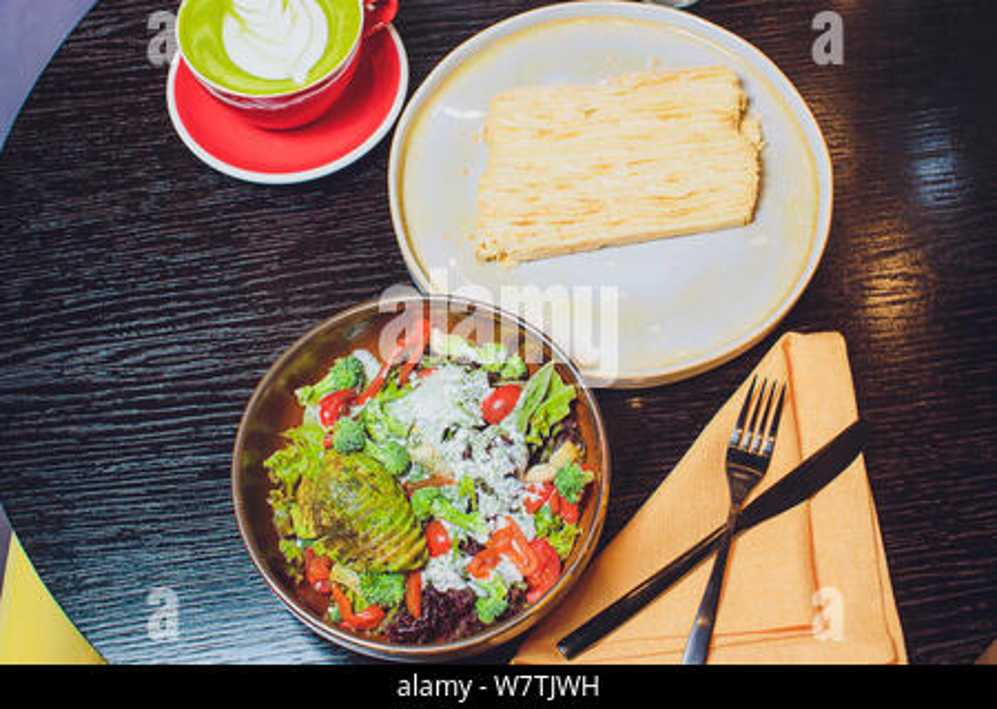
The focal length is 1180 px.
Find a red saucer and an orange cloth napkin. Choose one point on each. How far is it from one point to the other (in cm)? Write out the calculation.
Red saucer: at (300, 142), depth: about 81.2 cm
Orange cloth napkin: at (769, 563), depth: about 70.6 cm
Gap across the image: about 40.4 cm
Depth gap = 81.2 - 70.6 = 10.6 cm
Total distance = sqrt(gap across the image^2 + depth gap^2) = sqrt(40.4^2 + 10.6^2) = 41.8 cm
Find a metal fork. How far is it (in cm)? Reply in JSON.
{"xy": [741, 484], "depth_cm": 72.3}
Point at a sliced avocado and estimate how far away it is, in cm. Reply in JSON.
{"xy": [362, 515], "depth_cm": 65.2}
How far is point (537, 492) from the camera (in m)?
0.691
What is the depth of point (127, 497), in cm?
74.7
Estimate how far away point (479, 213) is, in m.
0.790
